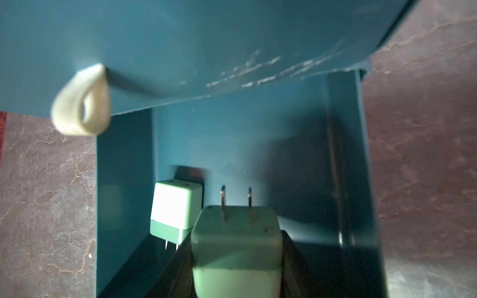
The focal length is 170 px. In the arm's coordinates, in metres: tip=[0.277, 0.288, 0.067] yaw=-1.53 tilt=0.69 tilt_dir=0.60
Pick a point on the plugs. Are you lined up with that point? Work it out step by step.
Plugs: pixel (236, 245)
Going straight down, the gripper lands at: (236, 241)
Gap right in the image ≈ 0.009 m
Gap up in the image ≈ 0.009 m, after correcting for the viewing angle (in raw pixels, the point is below the landing spot)
Image right, in the arm's axes = (cos(yaw), sin(yaw)) = (cos(-1.53), sin(-1.53)) = (0.041, -0.999)
Image up, in the arm's axes = (-sin(yaw), cos(yaw)) = (0.999, 0.041)
Move = gap right × image right + gap up × image up = 0.009 × (0.041, -0.999) + 0.009 × (0.999, 0.041) = (0.009, -0.009) m
New position = tip + move = (0.277, 0.288) + (0.009, -0.009) = (0.286, 0.279) m
Distance to move = √(0.009² + (-0.009)²) = 0.013 m
Lined up (within 0.02 m)? 0.013 < 0.02, so yes
